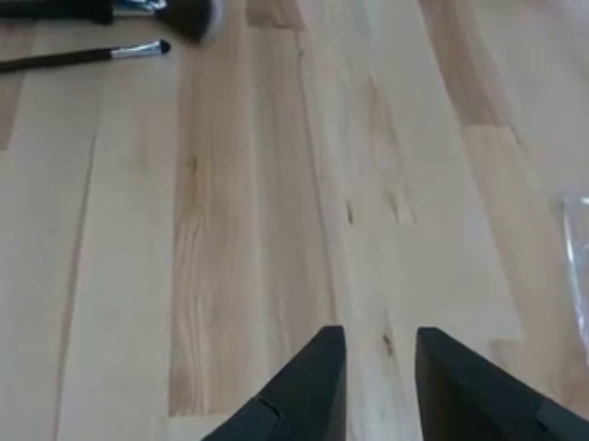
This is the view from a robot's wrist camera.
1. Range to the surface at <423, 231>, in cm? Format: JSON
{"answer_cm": 30.8}
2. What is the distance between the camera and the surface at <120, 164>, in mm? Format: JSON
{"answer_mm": 310}
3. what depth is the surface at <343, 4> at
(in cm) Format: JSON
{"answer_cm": 41.8}
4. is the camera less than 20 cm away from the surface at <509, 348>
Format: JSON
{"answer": false}
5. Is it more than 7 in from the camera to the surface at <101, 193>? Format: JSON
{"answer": true}
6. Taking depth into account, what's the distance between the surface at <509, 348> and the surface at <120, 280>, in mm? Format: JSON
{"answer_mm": 193}
